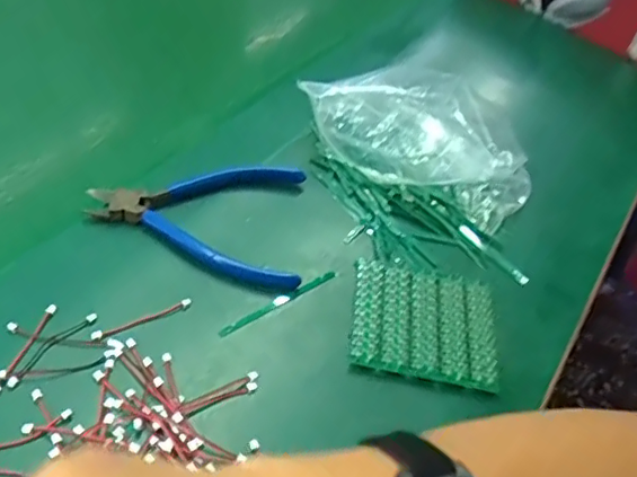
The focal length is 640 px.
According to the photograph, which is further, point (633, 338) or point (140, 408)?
point (633, 338)

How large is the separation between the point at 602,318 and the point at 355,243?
0.693m

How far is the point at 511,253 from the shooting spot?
17.94 inches

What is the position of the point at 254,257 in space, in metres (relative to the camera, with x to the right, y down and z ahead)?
(-0.042, 0.012, 0.416)

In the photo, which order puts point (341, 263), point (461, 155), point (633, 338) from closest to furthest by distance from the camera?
point (341, 263) < point (461, 155) < point (633, 338)

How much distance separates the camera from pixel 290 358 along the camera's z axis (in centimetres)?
36.7

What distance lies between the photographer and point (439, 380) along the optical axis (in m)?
0.374

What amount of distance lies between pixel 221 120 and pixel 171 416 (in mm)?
255

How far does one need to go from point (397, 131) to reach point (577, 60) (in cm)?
42.8

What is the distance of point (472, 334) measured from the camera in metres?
0.398

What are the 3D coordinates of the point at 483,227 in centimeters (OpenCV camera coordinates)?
(12.0, -0.8, 47.0)

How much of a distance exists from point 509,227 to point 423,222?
62mm

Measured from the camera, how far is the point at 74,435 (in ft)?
1.023

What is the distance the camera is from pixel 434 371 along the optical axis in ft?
1.232

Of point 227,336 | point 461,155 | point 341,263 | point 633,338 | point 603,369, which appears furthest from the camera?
point 633,338

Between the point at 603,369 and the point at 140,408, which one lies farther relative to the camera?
the point at 603,369

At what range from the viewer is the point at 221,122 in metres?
0.504

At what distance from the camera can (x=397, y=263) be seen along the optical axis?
437 millimetres

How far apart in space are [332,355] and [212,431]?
8.2cm

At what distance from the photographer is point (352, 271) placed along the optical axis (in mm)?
419

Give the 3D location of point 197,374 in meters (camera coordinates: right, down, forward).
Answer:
(-0.066, 0.074, 0.351)

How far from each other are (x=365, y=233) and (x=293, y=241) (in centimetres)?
5.4

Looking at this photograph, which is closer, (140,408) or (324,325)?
(140,408)
